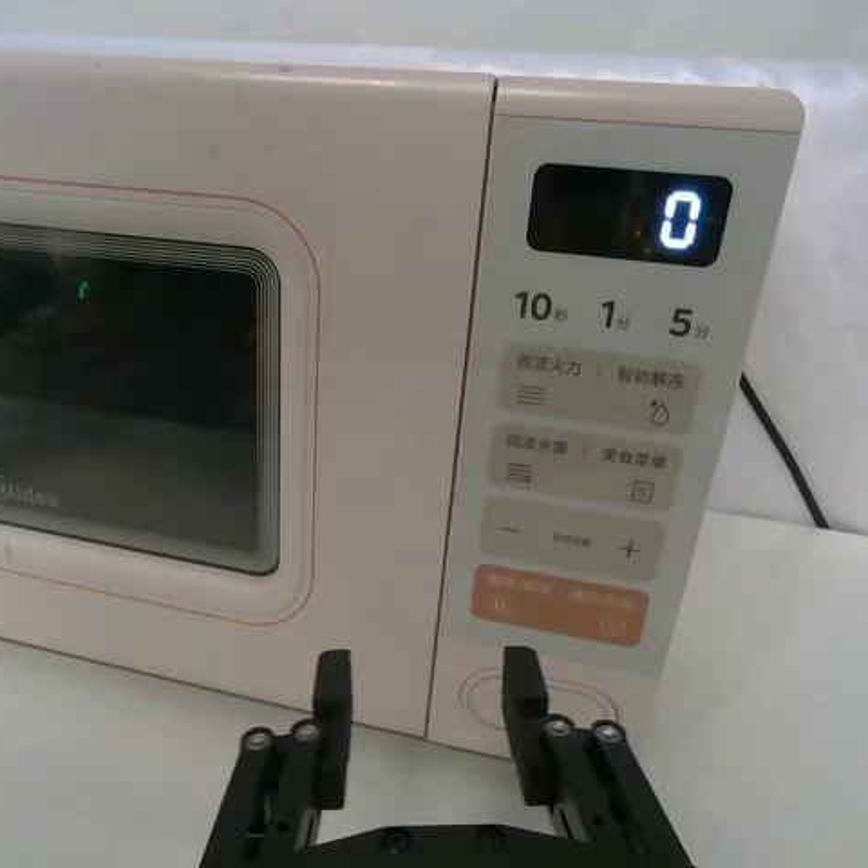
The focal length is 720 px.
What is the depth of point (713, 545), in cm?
47.3
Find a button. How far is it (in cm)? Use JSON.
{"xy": [584, 706], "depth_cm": 25.5}
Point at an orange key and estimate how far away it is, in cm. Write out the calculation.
Pixel: (565, 610)
Opposite edges: (473, 589), (644, 620)
Span in the image = √((644 - 473)² + (620 - 589)²) = 174 px
Actual span ≈ 5.8 cm
Depth = focal length × actual span / span in the image = 720 × 5.8 / 174 = 24.0 cm
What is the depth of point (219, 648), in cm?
28.8
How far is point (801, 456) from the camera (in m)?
0.492
